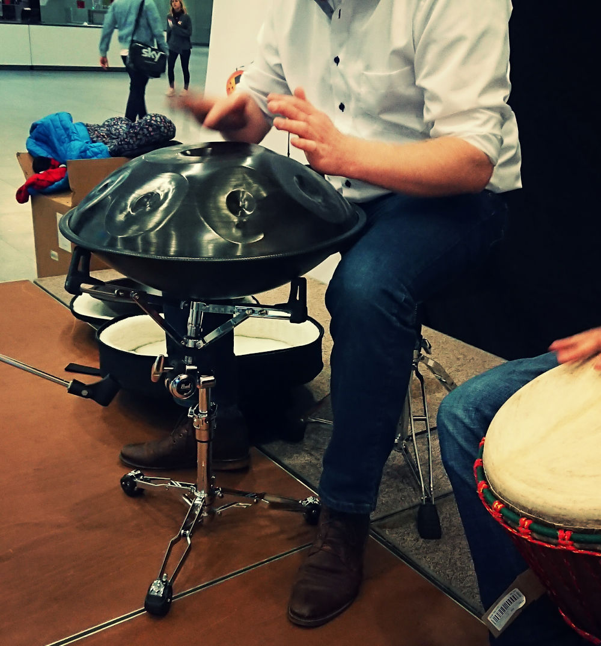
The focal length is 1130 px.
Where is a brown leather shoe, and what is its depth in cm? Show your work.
Position in the image: (186, 446)
Edge pixels: (120, 458), (247, 437)
Apparent size = √((247 − 120)² + (458 − 437)²) = 129 px
Real size ≈ 26.9 cm
Distance from the camera = focal length × real size ÷ apparent size = 1130 × 26.9 ÷ 129 = 235.6 cm
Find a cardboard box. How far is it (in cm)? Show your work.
Position in the image: (58, 207)
Edge pixels: (40, 276), (81, 160)
Apparent size = √((81 − 40)² + (276 − 160)²) = 123 px
Real size ≈ 38.2 cm
Distance from the camera = focal length × real size ÷ apparent size = 1130 × 38.2 ÷ 123 = 350.9 cm
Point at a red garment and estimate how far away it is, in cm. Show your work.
Position in the image: (41, 181)
Edge pixels: (17, 198), (64, 165)
Apparent size = √((64 − 17)² + (198 − 165)²) = 57 px
Real size ≈ 17.8 cm
Distance from the camera = focal length × real size ÷ apparent size = 1130 × 17.8 ÷ 57 = 352.9 cm
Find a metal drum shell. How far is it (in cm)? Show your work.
Position in the image: (214, 219)
Edge pixels: (59, 222), (364, 219)
Apparent size = √((364 − 59)² + (222 − 219)²) = 305 px
Real size ≈ 51.6 cm
Distance from the camera = focal length × real size ÷ apparent size = 1130 × 51.6 ÷ 305 = 191.2 cm
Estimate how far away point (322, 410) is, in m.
2.657
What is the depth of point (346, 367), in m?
1.953
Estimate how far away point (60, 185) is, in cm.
351.4
